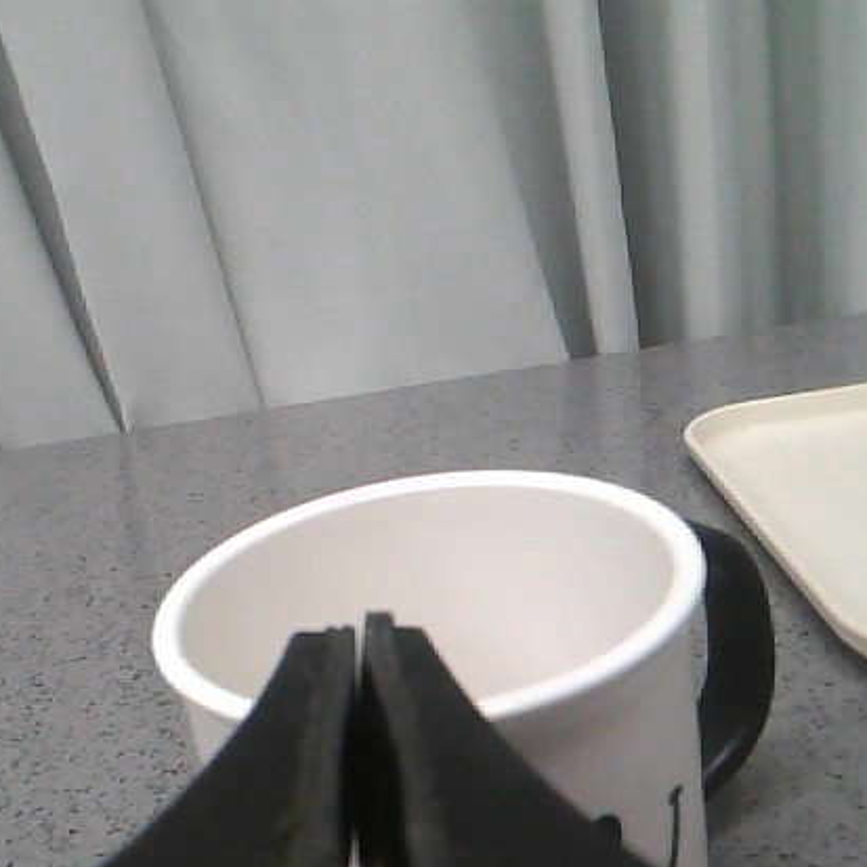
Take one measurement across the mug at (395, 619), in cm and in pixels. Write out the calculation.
Actual size ≈ 9.7 cm
Opposite edges: (191, 566), (697, 698)
Size in the image = √((697 - 191)² + (698 - 566)²) = 523 px
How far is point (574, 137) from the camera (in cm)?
59.3
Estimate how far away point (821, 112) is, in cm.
60.6
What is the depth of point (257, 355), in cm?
64.1
